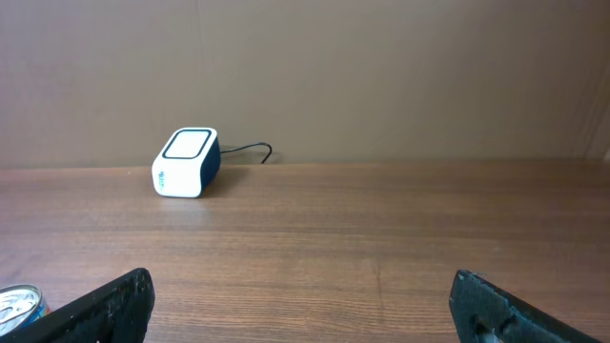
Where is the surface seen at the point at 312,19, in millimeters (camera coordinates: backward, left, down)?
(-541, -18, -266)

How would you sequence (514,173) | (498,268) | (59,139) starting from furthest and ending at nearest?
(59,139) → (514,173) → (498,268)

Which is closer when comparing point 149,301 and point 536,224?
point 149,301

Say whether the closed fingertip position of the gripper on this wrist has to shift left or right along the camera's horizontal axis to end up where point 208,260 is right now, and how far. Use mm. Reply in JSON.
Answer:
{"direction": "left", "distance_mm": 117}

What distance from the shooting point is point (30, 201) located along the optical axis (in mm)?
546

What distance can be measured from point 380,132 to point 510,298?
56.9 cm

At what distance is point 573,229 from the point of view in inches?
15.95

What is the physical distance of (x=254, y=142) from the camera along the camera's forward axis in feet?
2.13

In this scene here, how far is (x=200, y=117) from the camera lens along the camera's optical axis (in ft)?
2.08

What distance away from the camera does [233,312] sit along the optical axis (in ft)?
1.02

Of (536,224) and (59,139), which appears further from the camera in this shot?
(59,139)

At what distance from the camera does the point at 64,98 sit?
0.63 m

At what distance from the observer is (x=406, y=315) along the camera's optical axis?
0.30 metres

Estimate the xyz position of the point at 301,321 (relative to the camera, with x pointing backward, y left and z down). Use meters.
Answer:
(-0.298, 0.000, 0.146)

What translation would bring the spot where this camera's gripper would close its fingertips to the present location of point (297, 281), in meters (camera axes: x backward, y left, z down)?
(-0.251, 0.005, 0.090)

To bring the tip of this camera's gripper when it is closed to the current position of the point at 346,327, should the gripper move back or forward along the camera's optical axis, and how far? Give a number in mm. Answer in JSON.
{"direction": "forward", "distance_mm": 196}

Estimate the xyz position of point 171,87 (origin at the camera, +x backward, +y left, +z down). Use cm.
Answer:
(-61.0, 26.0, -16.5)

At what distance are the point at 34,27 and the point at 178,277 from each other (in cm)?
57.3

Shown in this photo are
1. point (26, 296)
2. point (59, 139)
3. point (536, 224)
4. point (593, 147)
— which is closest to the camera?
point (26, 296)

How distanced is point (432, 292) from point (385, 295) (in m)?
0.05

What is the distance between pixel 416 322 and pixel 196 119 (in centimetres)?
53.5

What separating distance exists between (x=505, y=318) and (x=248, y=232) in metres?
0.39

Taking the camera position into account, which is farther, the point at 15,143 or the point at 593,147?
the point at 15,143

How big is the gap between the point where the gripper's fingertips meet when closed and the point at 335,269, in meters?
0.28

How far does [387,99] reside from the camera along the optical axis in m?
0.59

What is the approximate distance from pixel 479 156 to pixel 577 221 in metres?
0.23

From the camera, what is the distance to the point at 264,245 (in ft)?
1.33
